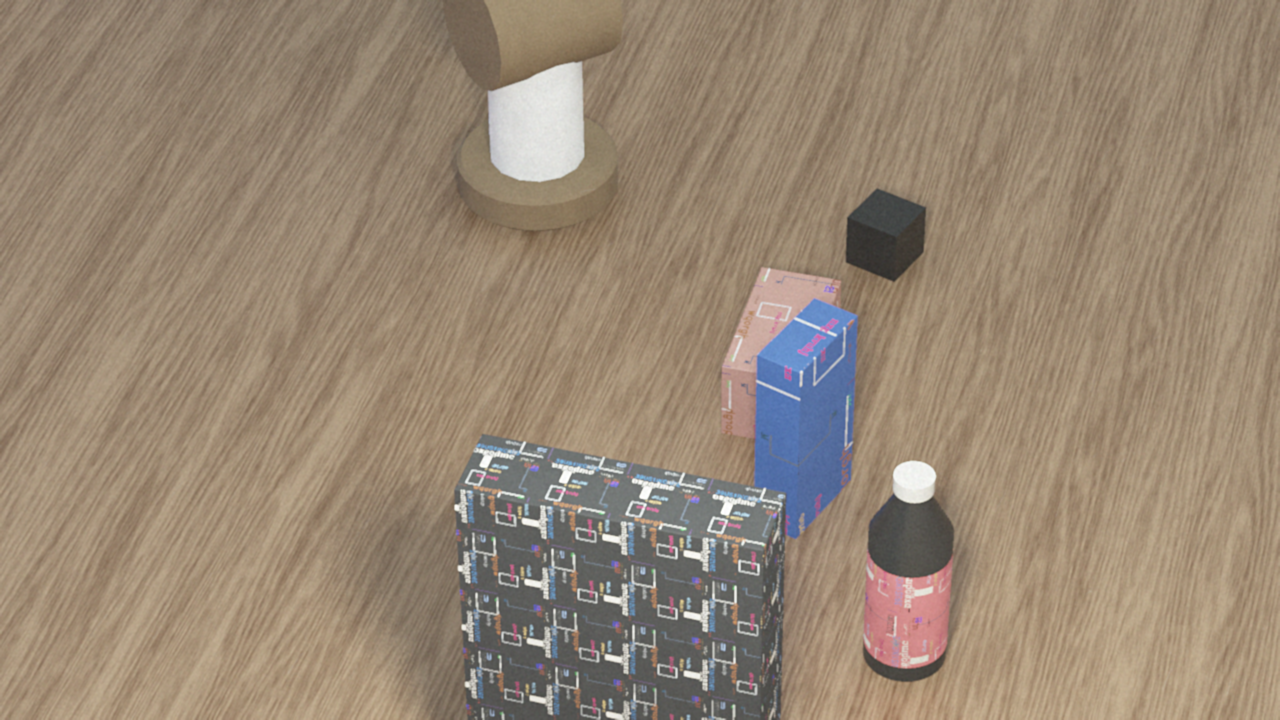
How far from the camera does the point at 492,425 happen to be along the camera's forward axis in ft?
9.18

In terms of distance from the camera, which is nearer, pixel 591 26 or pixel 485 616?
pixel 485 616

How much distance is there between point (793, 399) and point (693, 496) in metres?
0.35

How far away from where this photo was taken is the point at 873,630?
255.3 centimetres

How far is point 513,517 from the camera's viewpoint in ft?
7.46

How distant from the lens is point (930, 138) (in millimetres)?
3091

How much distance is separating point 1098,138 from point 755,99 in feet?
1.03

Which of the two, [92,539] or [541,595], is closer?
[541,595]

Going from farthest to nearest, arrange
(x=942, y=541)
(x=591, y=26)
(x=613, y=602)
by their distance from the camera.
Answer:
(x=591, y=26)
(x=942, y=541)
(x=613, y=602)

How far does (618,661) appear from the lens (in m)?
2.33

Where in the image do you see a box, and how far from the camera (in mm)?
(806, 411), 2615 mm

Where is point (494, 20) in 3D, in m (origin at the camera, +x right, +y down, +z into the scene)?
(-0.121, -0.282, 2.854)

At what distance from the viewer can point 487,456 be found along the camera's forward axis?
7.542 feet

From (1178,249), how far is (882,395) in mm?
327

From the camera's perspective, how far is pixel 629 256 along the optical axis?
2.96m

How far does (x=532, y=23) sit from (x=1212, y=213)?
62.5 cm

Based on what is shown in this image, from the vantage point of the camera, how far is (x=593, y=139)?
303.5cm

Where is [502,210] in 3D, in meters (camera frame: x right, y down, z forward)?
(-0.119, -0.130, 2.981)
